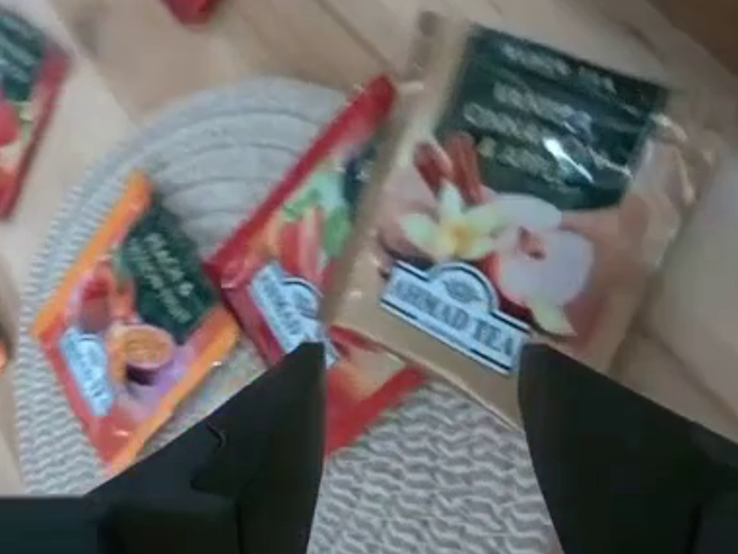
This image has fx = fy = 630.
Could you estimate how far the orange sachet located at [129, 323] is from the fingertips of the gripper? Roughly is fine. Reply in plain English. Around 121 millimetres, I'd say.
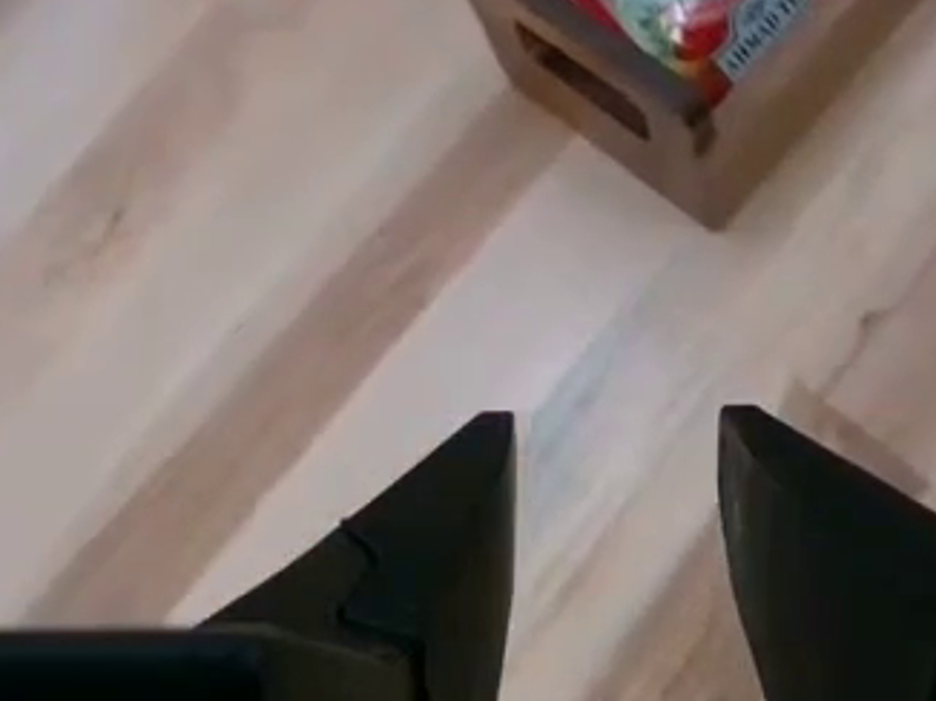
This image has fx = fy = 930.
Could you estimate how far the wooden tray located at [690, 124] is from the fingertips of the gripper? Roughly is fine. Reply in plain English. Around 105 millimetres, I'd say.
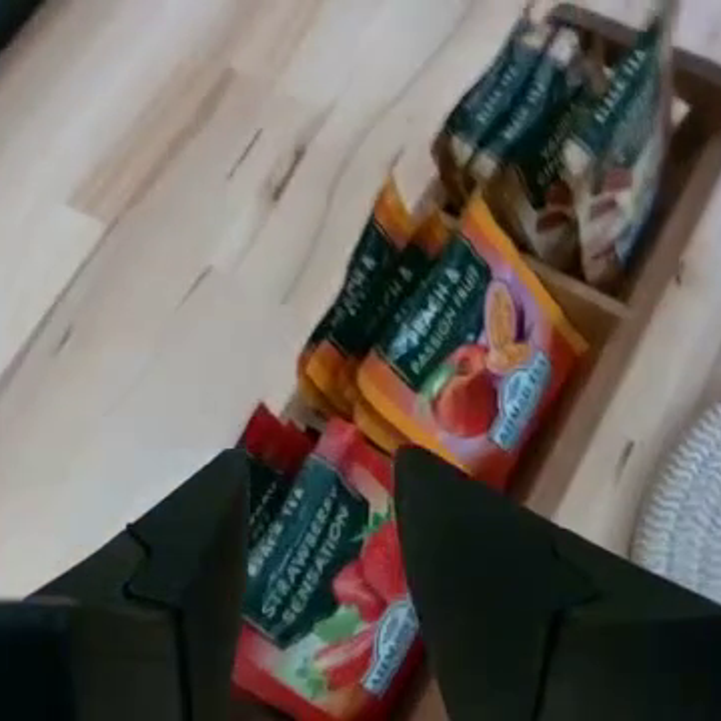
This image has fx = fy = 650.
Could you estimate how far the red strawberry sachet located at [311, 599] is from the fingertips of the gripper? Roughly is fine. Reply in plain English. Around 63 millimetres, I'd say.
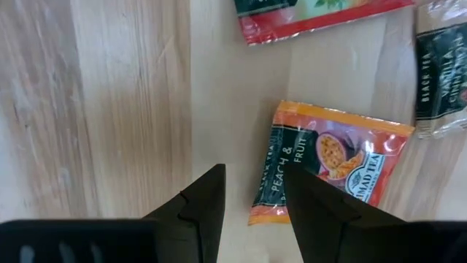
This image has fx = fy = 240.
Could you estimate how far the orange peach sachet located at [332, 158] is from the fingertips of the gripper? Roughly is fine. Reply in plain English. Around 40 millimetres, I'd say.
